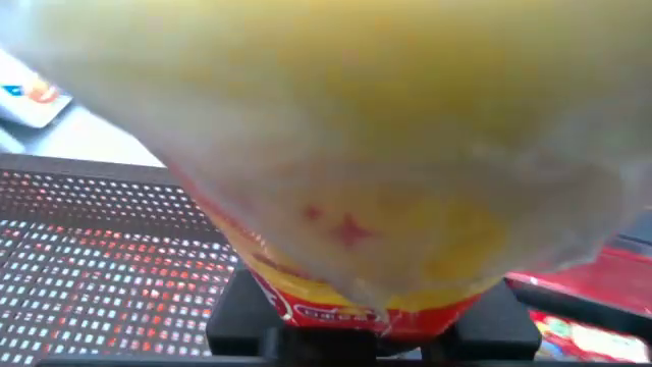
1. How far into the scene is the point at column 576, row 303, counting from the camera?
roughly 22.3 centimeters
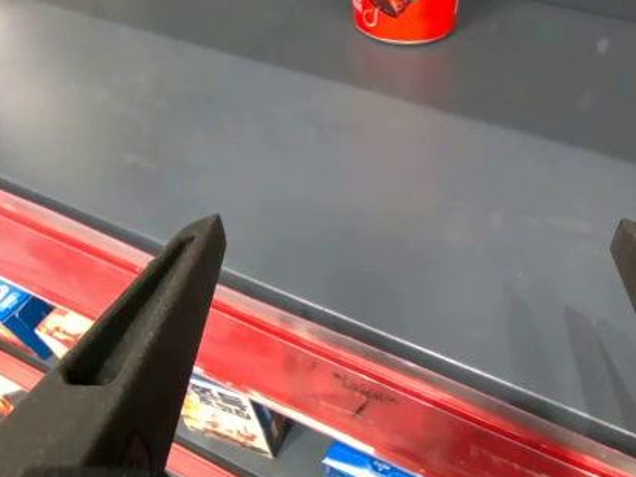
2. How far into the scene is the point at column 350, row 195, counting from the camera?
roughly 21.6 centimeters
